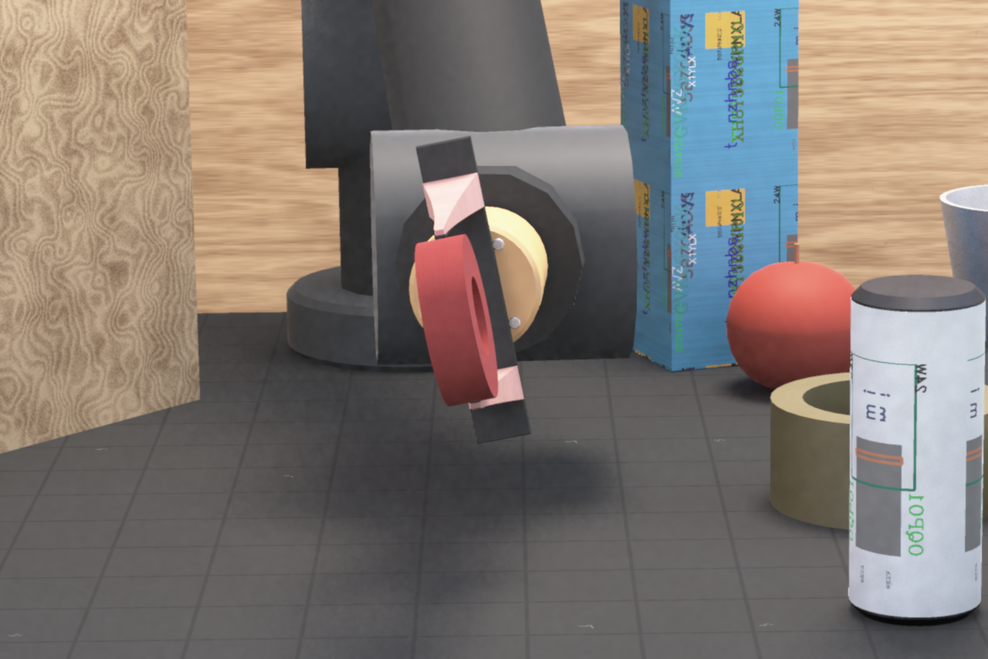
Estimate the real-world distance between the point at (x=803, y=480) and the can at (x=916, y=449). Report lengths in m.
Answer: 0.17 m
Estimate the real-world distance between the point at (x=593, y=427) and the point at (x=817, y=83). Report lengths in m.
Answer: 0.60 m
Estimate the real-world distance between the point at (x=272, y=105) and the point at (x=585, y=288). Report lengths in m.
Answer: 0.73 m
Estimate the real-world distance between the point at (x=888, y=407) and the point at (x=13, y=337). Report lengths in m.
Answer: 0.50 m
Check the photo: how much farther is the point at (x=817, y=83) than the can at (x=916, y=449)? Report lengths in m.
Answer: 0.88 m
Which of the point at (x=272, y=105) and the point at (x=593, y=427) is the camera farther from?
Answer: the point at (x=272, y=105)
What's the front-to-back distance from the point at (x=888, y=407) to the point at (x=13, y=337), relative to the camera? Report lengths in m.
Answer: 0.31 m
